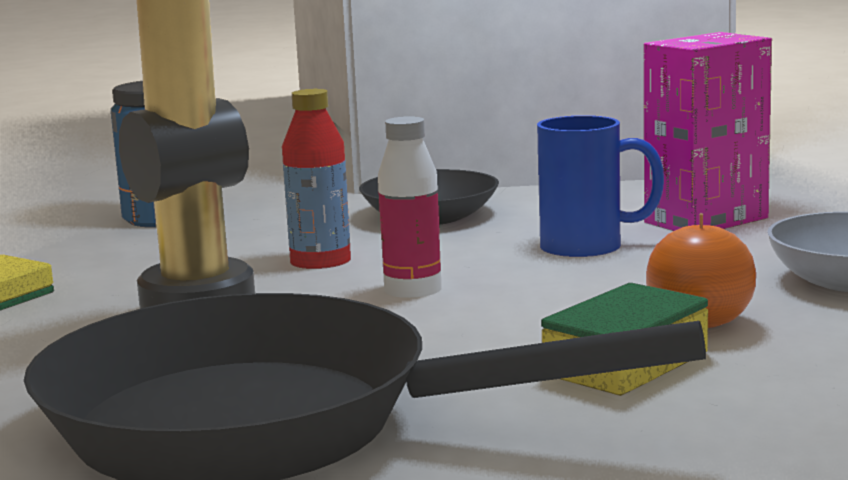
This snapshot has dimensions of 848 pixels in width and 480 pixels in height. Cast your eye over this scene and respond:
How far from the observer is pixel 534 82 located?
1.414 meters

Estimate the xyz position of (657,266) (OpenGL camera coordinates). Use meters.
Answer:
(0.162, -0.018, -0.981)

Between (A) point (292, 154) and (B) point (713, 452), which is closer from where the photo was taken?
(B) point (713, 452)

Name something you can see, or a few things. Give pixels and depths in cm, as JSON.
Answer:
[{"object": "bottle", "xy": [409, 212], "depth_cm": 107.9}, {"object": "box", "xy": [709, 128], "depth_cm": 121.3}]

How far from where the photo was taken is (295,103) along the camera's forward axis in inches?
45.86

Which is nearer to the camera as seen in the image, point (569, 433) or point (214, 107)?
point (569, 433)

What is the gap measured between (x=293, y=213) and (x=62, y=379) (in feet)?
1.120

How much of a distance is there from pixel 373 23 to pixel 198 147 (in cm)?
41.7

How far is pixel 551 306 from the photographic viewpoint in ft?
3.482

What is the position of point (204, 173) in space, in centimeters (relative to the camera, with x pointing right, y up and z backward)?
(-16.0, 4.8, -102.8)

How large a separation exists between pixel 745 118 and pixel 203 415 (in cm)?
59.3

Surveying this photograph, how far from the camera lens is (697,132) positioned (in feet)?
3.958

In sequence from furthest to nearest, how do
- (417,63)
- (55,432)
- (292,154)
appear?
1. (417,63)
2. (292,154)
3. (55,432)

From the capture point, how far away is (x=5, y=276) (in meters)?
1.117

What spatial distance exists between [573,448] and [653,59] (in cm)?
51.6

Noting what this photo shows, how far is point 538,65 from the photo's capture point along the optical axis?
1409 millimetres

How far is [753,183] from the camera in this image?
1256 millimetres

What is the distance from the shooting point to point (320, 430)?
77.4 centimetres
